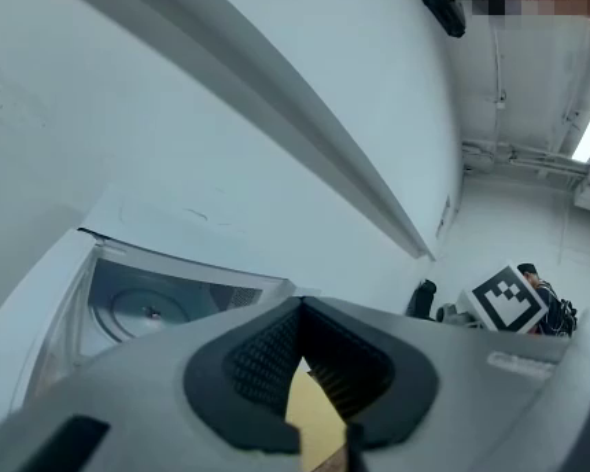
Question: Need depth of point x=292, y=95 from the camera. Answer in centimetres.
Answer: about 62.2 cm

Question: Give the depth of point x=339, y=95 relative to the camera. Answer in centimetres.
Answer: about 61.6 cm

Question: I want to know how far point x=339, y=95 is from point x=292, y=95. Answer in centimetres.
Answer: about 16.9 cm

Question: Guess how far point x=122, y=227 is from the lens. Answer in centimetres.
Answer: about 24.2 cm

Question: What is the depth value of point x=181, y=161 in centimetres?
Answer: about 53.7 cm

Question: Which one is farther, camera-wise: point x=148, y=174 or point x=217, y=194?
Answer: point x=217, y=194

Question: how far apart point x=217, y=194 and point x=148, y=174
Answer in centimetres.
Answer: about 22.1 cm

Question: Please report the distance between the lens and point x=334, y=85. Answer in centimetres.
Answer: about 58.7 cm

